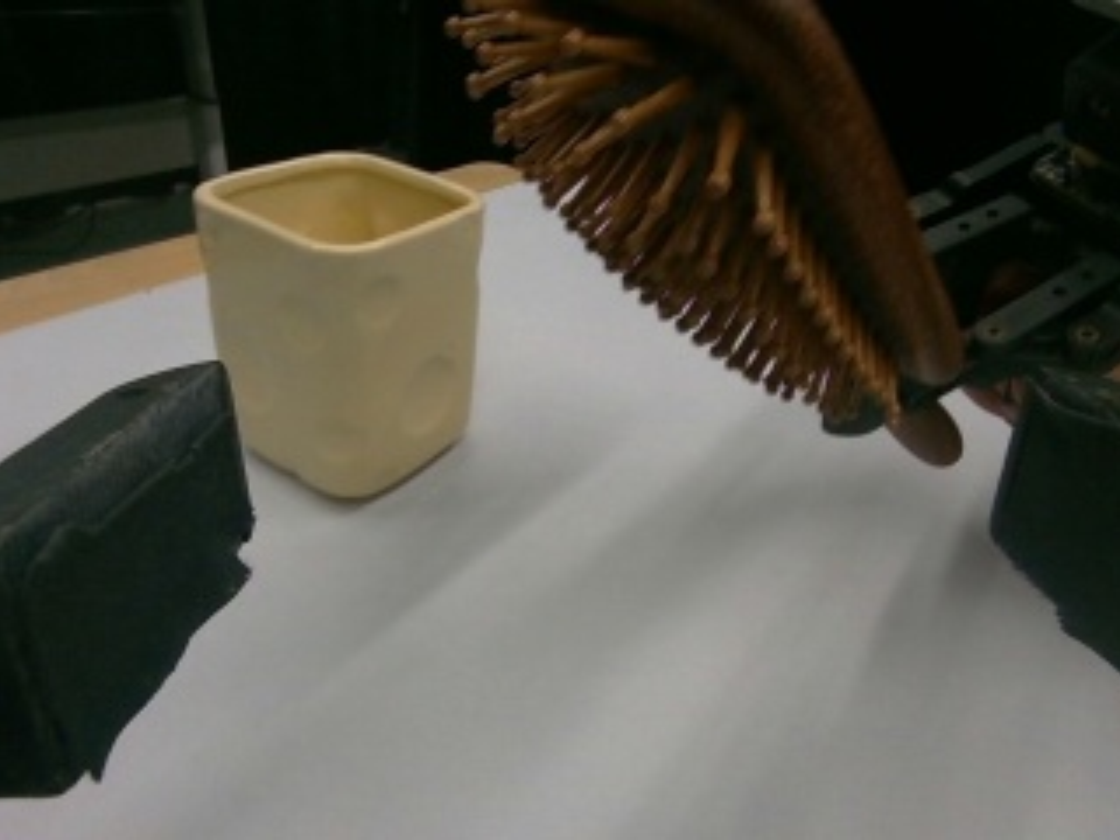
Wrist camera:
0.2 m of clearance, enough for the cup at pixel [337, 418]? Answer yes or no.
yes
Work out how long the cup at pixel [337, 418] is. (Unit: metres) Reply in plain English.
Looks like 0.137 m.
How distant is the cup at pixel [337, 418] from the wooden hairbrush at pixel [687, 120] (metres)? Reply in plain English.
0.177 m
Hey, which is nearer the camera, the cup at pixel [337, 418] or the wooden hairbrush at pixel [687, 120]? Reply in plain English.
The wooden hairbrush, it seems.
